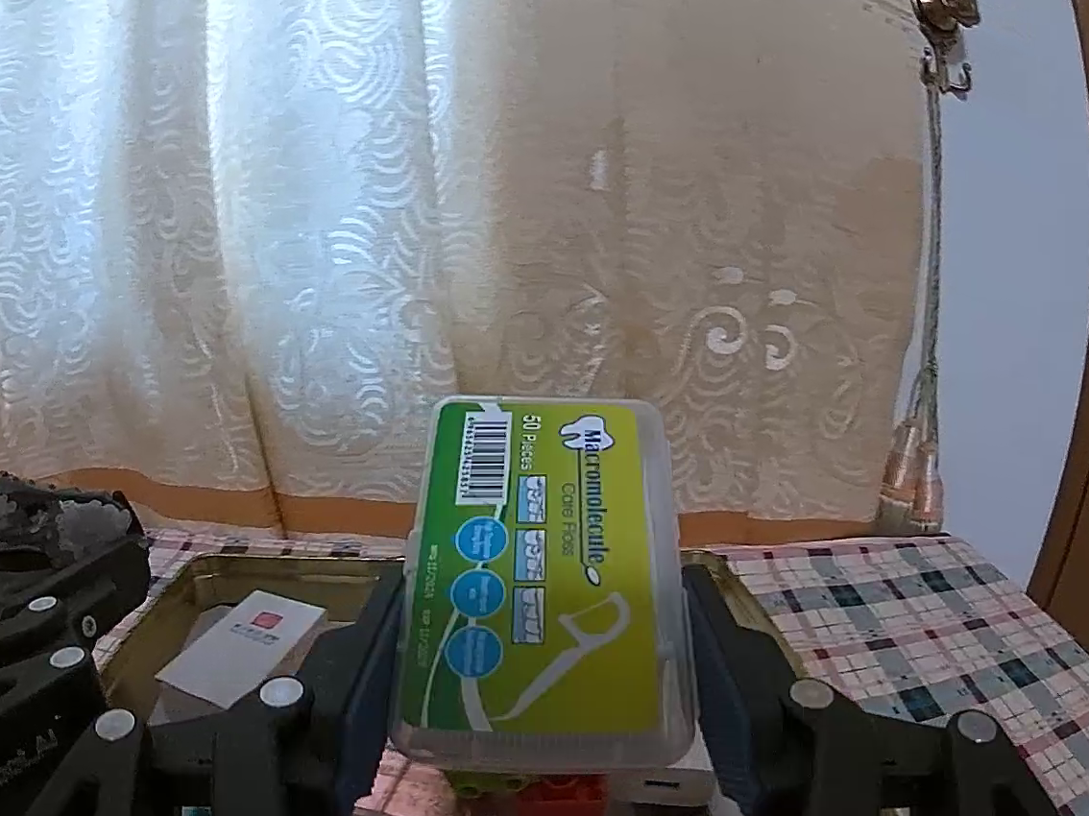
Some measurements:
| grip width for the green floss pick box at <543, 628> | 4.9 centimeters |
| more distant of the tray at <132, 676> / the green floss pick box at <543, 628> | the tray |
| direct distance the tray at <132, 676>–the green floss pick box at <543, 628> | 22.2 centimeters |
